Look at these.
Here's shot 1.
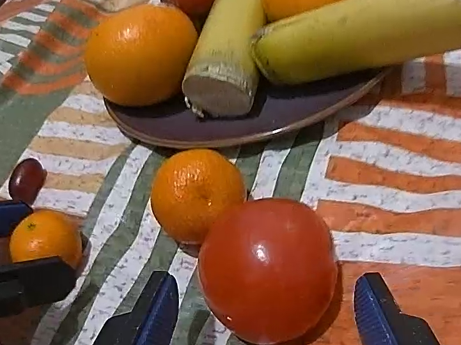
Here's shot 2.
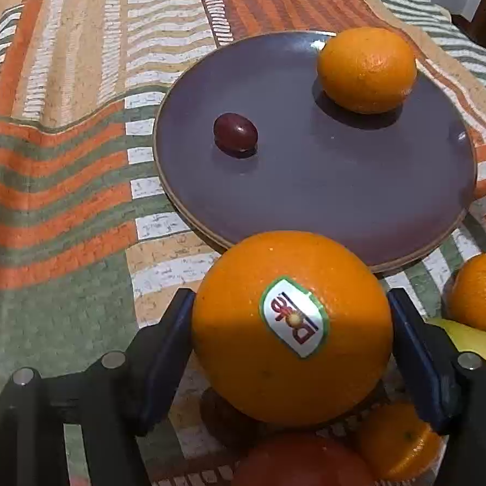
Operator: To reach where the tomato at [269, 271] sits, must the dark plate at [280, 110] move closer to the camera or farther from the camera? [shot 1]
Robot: closer
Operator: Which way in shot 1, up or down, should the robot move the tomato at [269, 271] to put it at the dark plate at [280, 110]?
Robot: up
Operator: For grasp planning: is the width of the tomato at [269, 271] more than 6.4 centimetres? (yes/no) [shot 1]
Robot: no
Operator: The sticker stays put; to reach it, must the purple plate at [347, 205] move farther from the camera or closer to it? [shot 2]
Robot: closer
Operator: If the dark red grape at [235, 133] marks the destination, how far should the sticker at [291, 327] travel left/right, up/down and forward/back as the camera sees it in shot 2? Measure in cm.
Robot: left 3 centimetres, up 7 centimetres, forward 10 centimetres
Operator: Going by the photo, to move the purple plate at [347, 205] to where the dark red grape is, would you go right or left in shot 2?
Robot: left
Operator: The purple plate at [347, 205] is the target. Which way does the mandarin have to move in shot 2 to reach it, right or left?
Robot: left
